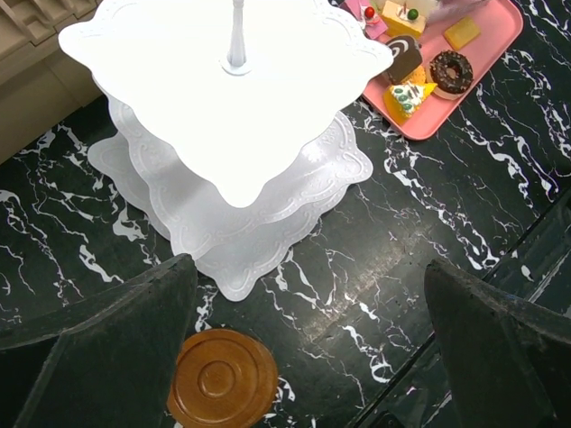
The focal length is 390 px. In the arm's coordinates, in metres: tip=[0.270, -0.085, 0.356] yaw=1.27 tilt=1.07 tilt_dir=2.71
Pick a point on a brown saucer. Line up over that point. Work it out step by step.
Brown saucer: at (225, 377)
Where the gripper would land: (248, 277)
Offset right in the image ≈ -0.024 m
Offset up in the image ≈ -0.109 m
Image right, in the arm's axes = (cos(yaw), sin(yaw)) = (cos(1.27), sin(1.27)) = (0.296, 0.955)
Image up, in the arm's axes = (-sin(yaw), cos(yaw)) = (-0.955, 0.296)
Move = offset right × image right + offset up × image up = -0.024 × (0.296, 0.955) + (-0.109) × (-0.955, 0.296) = (0.097, -0.055) m
Target = tip + move = (0.270, -0.085) + (0.097, -0.055) = (0.367, -0.140) m
Distance to move = √(0.097² + (-0.055)²) = 0.112 m
Lined up to begin with (within 0.02 m)? 0.112 ≥ 0.02, so no
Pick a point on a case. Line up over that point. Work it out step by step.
Case: at (28, 96)
Where the gripper would land: (248, 277)
Offset right in the image ≈ -0.220 m
Offset up in the image ≈ 0.168 m
Image right, in the arm's axes = (cos(yaw), sin(yaw)) = (cos(1.27), sin(1.27)) = (0.296, 0.955)
Image up, in the arm's axes = (-sin(yaw), cos(yaw)) = (-0.955, 0.296)
Move = offset right × image right + offset up × image up = -0.220 × (0.296, 0.955) + 0.168 × (-0.955, 0.296) = (-0.226, -0.160) m
Target = tip + move = (0.270, -0.085) + (-0.226, -0.160) = (0.044, -0.245) m
Distance to move = √((-0.226)² + (-0.160)²) = 0.277 m
Lined up to begin with (within 0.02 m)? 0.277 ≥ 0.02, so no
